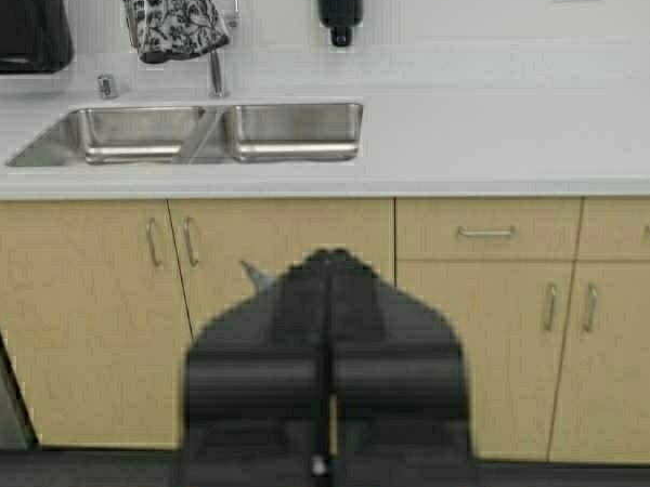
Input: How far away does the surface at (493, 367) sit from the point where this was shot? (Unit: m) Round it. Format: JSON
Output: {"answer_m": 1.4}
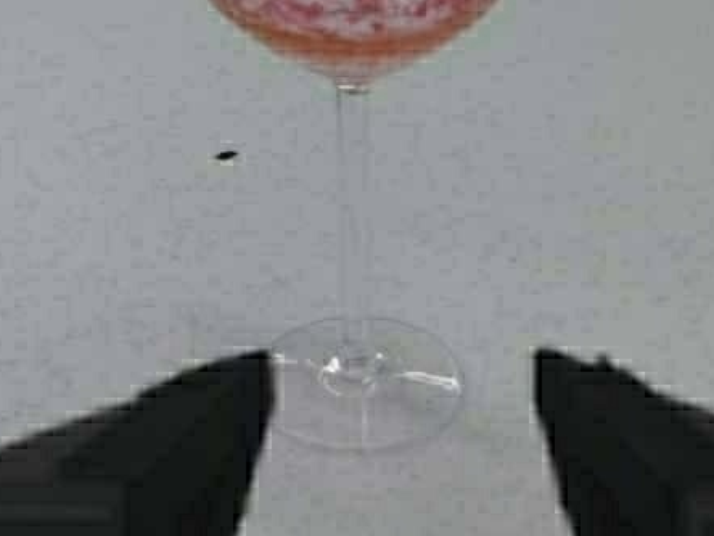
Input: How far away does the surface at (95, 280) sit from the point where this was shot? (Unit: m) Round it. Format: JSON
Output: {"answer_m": 0.4}
